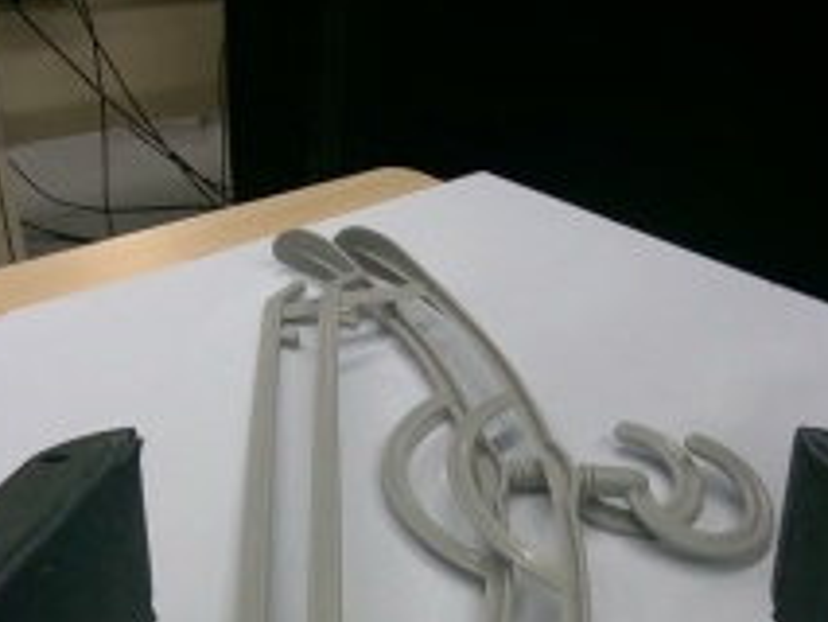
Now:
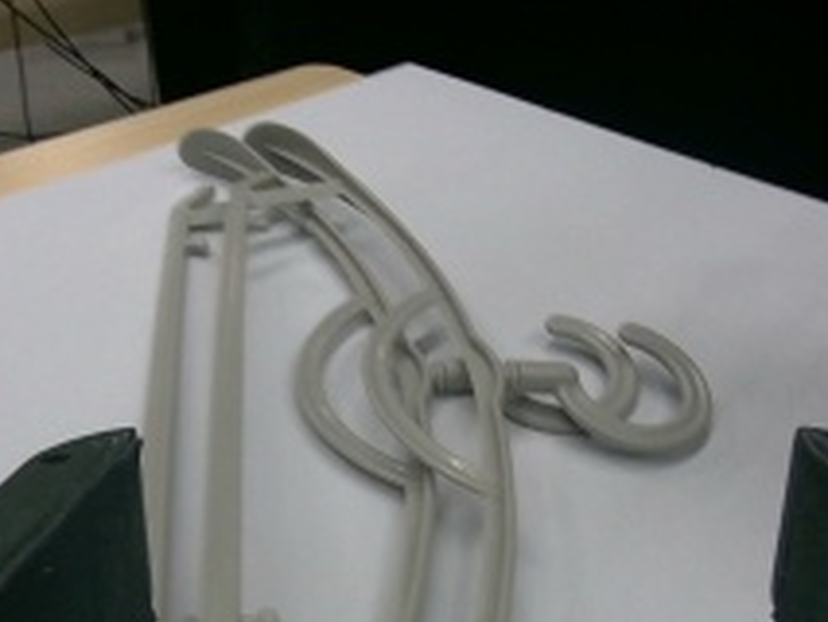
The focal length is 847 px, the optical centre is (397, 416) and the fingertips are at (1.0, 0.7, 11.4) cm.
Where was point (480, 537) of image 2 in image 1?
out of view
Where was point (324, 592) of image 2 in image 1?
out of view
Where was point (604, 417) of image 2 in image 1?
[671, 523]
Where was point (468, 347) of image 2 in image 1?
[544, 449]
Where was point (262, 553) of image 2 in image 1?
out of view
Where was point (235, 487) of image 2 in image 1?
[329, 570]
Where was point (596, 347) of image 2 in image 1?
[664, 456]
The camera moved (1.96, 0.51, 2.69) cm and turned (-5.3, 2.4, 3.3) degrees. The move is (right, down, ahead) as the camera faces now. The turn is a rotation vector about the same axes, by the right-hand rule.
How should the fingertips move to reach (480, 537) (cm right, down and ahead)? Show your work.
Same point in image 1: out of view, so can't triangulate
Depth by eye ≈ 28.2 cm
Right of the camera = (x - centre x) · depth / focal length = (480 - 397) · 28.2 / 847 = 2.8 cm
Down from the camera = (y - centre y) · depth / focal length = (537 - 416) · 28.2 / 847 = 4.0 cm
From the fingertips = (right, down, depth) - fingertips = (2.8, 4.0, 28.2) - (1.0, 0.7, 11.4) = (1.8, 3.3, 16.8) cm
Is that point where the fingertips would close? no
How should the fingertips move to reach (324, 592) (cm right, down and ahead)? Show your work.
Same point in image 1: out of view, so can't triangulate
Depth by eye ≈ 25.9 cm
Right of the camera = (x - centre x) · depth / focal length = (324 - 397) · 25.9 / 847 = -2.2 cm
Down from the camera = (y - centre y) · depth / focal length = (592 - 416) · 25.9 / 847 = 5.4 cm
From the fingertips = (right, down, depth) - fingertips = (-2.2, 5.4, 25.9) - (1.0, 0.7, 11.4) = (-3.2, 4.7, 14.5) cm
Is that point where the fingertips would close? no
